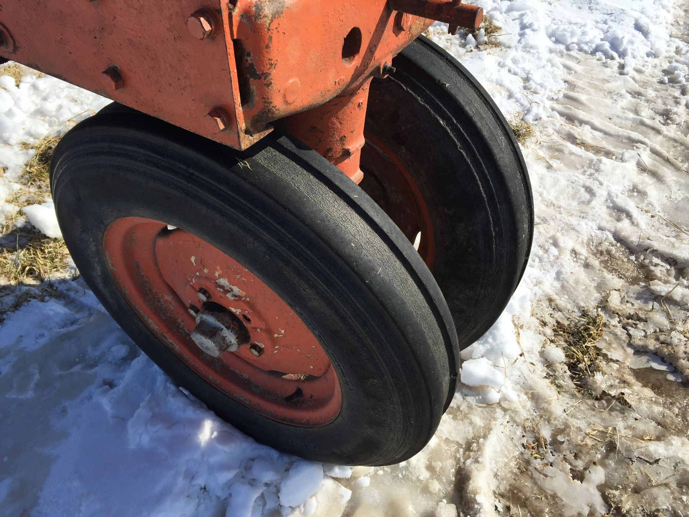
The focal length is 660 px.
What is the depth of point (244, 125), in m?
0.767
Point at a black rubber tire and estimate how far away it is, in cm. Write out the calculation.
Position in the image: (287, 258)
Edges: (80, 122), (444, 401)
Size in pixels = √((444 - 80)² + (401 - 122)²) = 459 px
Real size ≈ 61.0 cm
Depth = focal length · real size / size in pixels = 660 · 61.0 / 459 = 87.7 cm
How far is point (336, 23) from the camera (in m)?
0.777
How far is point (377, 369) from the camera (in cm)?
89.5
